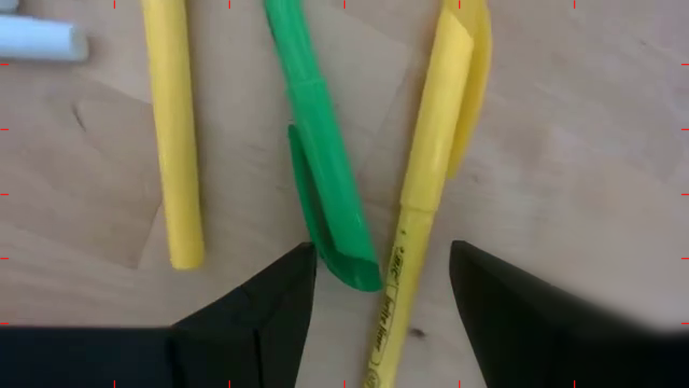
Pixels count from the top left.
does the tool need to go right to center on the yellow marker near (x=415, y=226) Yes
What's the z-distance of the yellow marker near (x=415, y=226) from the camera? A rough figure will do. Around 11 cm
